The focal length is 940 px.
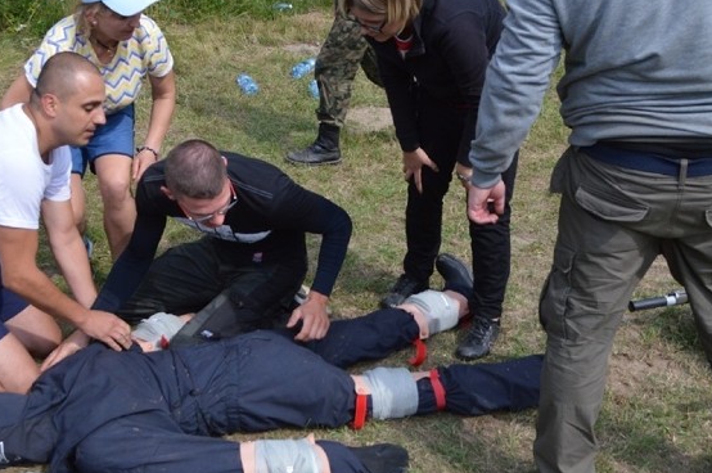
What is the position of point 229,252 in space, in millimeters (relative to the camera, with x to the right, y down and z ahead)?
(-533, 67, 3992)

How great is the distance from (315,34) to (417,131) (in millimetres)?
4823

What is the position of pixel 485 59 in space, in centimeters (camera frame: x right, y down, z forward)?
(48, -65, 347)

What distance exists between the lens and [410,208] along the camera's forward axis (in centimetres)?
420

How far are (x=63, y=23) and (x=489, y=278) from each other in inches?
83.9

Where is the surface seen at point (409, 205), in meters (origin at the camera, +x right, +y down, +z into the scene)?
(0.24, -0.14, 4.21)

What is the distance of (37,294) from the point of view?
3323 millimetres

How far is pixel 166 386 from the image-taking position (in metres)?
3.29

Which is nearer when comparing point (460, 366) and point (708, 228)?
point (708, 228)

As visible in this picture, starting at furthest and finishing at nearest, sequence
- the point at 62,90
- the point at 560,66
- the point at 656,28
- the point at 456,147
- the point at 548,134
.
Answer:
the point at 560,66, the point at 548,134, the point at 456,147, the point at 62,90, the point at 656,28

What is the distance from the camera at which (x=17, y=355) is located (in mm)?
3554

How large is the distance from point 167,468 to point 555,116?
4.67 metres

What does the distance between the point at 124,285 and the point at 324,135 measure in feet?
8.63

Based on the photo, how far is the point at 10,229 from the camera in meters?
3.21

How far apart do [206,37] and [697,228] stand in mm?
6187

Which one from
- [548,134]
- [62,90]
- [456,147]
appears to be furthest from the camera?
[548,134]

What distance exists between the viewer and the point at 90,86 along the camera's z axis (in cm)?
317

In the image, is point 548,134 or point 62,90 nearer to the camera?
point 62,90

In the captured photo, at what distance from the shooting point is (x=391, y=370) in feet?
11.6

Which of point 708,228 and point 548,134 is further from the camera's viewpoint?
point 548,134

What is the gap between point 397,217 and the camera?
5.24 metres

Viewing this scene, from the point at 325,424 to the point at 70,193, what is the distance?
53.3 inches

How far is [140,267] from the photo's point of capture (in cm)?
363
